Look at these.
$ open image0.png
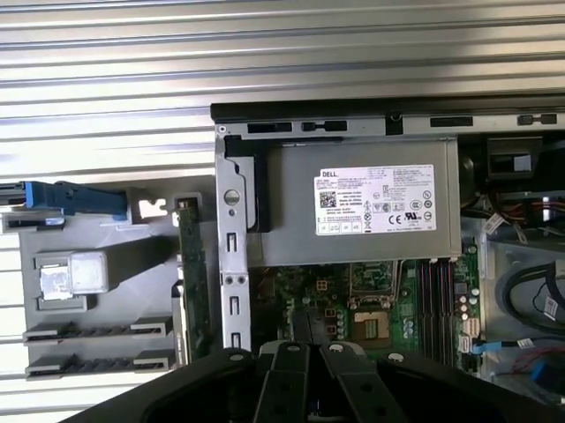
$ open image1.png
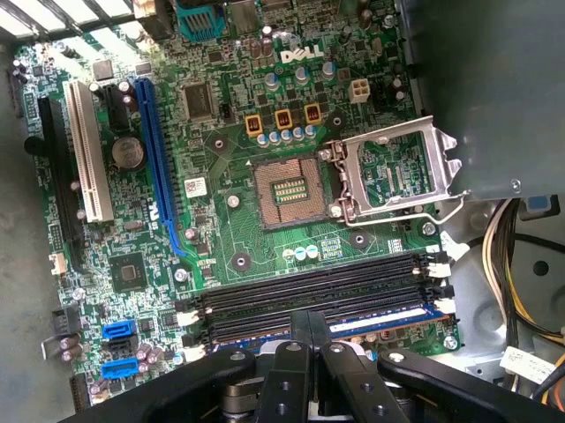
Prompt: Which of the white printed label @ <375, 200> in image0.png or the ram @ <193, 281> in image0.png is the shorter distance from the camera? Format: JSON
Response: {"estimate": "white printed label"}

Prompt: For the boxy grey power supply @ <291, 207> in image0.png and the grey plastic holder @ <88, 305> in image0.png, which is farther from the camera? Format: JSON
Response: {"estimate": "grey plastic holder"}

